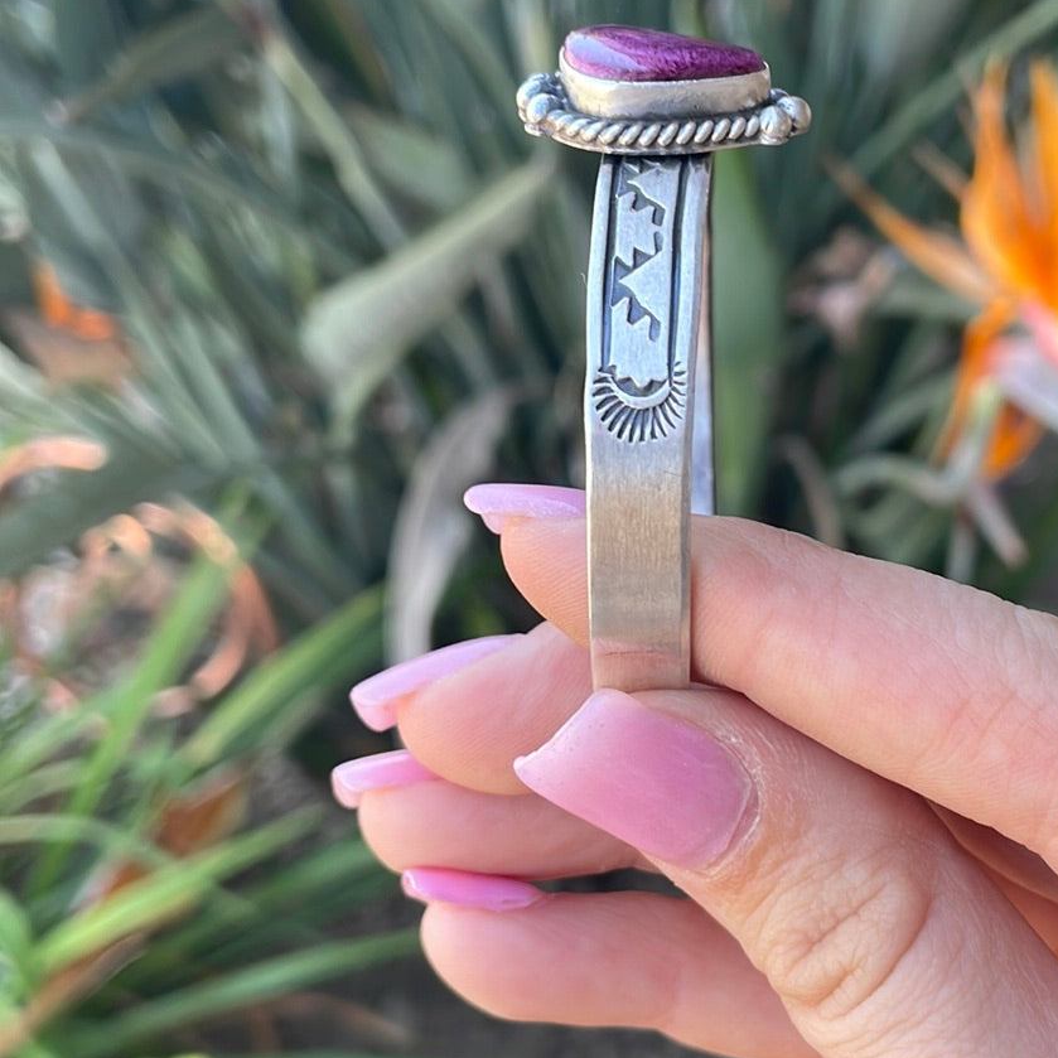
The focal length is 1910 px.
The scene depth at the purple spiny oyster stone seen at x=653, y=54 is 153 millimeters.
The scene depth at the surface at x=1004, y=708 is 166 millimeters.
The scene depth at the silver bezel setting seen at x=657, y=126 is 152 millimeters.
The scene depth at the stamped silver band seen at x=648, y=332 is 151 millimeters.
The scene depth at the surface at x=870, y=710 is 168 millimeters.
The scene depth at the surface at x=716, y=812 is 166 millimeters.
The camera sees the surface at x=779, y=576 at a depth of 166 millimeters.
The direct distance between the silver bezel setting seen at x=657, y=126 and the stamped silver band seen at x=648, y=332 works out to 16 millimeters.
